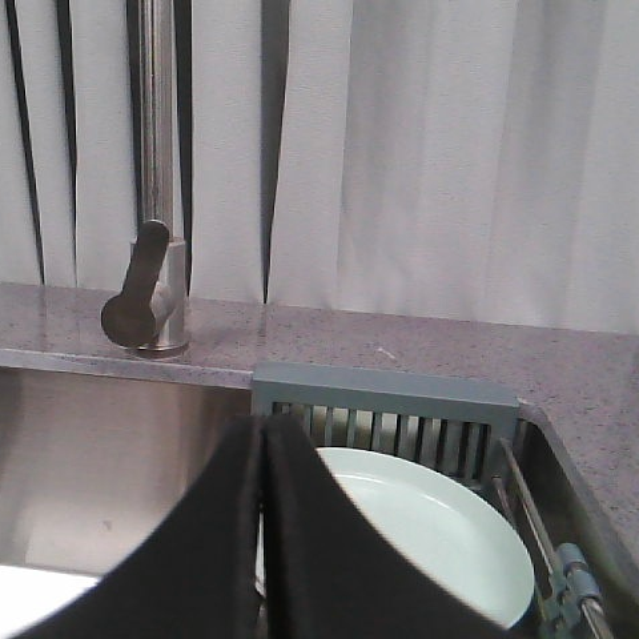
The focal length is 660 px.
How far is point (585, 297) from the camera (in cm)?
61.5
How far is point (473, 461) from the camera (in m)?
0.477
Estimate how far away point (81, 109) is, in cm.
62.7
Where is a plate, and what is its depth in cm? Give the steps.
Location: (455, 538)
Edges: (338, 447), (531, 596)
Size in the image = √((531 - 338)² + (596 - 447)²) = 244 px
Actual size ≈ 16.4 cm
Depth = focal length · actual size / size in the image = 660 · 16.4 / 244 = 44.4 cm
